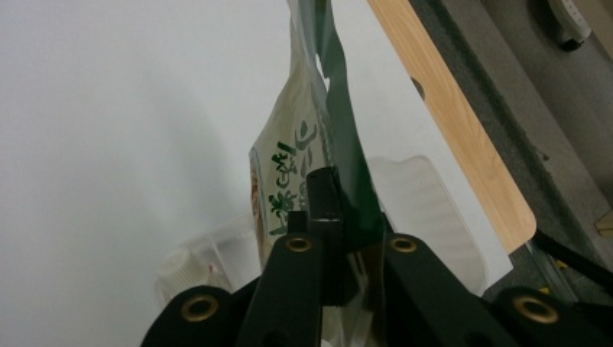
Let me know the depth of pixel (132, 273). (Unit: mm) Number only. 272
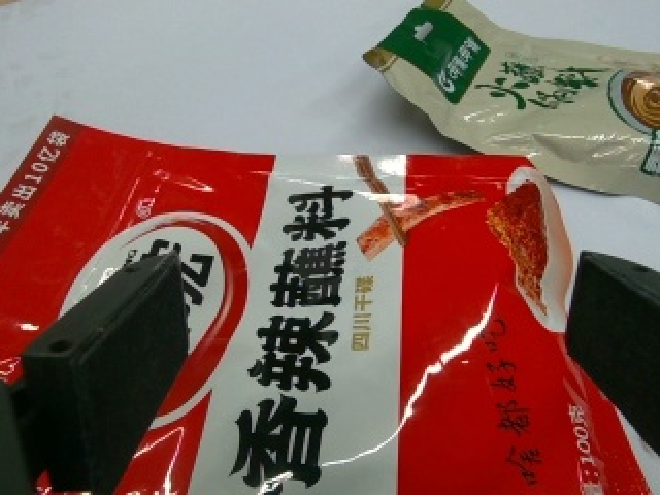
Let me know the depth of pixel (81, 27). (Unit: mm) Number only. 294
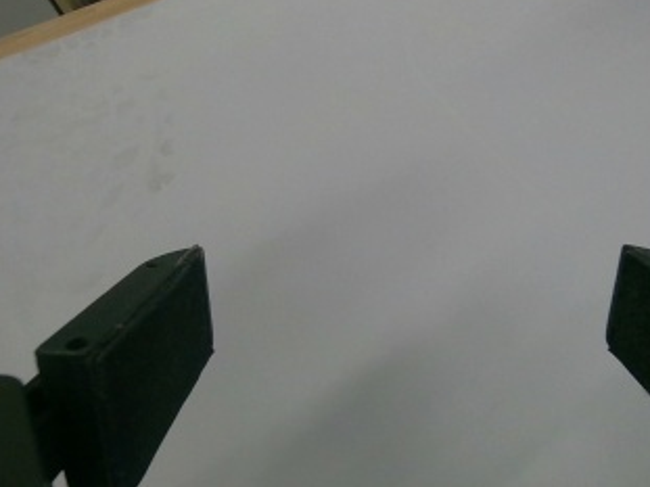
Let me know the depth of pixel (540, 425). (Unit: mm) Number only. 126
